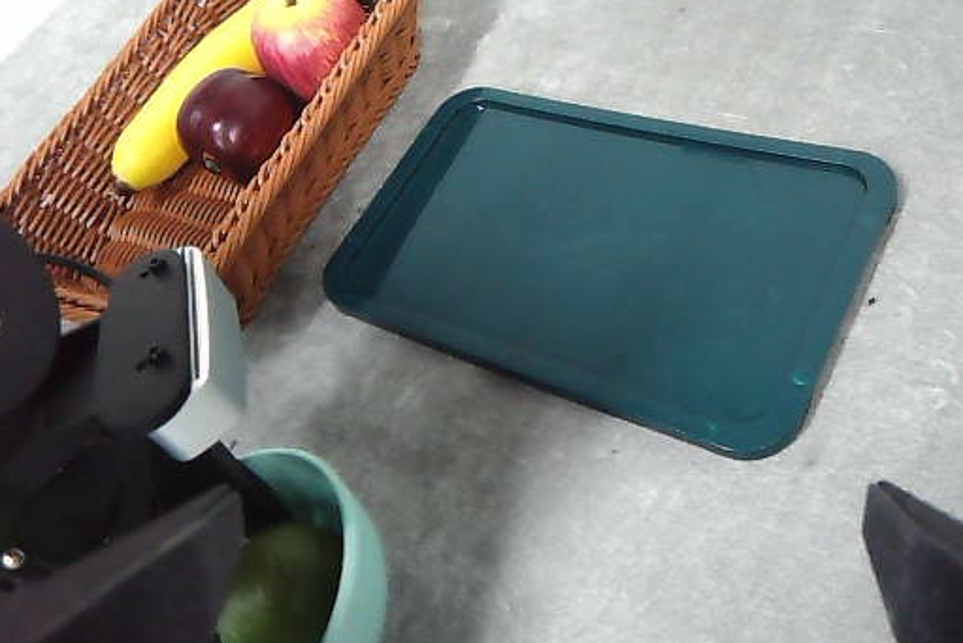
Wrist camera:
Up/down (gripper camera) from the gripper's centerline to the red apple at <313, 16>:
up
camera depth of the red apple at <313, 16> (cm):
48.4
the dark teal tray at <656, 270> offset from the gripper tips along pointing direction (cm):
27.9
the dark teal tray at <656, 270> left/right of gripper:
right
